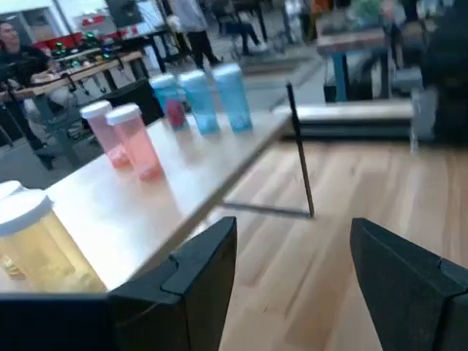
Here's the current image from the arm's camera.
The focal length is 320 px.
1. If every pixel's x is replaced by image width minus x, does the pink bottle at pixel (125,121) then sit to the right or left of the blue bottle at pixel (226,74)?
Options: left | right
right
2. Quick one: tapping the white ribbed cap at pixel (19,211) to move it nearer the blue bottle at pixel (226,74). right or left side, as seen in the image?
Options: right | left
left
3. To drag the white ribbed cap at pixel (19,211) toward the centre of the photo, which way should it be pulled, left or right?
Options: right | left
right
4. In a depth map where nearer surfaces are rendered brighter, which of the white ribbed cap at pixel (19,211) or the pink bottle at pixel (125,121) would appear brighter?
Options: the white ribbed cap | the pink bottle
the white ribbed cap
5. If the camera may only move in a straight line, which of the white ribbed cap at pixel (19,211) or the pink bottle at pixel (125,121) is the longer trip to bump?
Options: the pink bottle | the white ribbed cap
the pink bottle
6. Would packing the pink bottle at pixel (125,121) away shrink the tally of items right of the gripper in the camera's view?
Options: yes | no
no
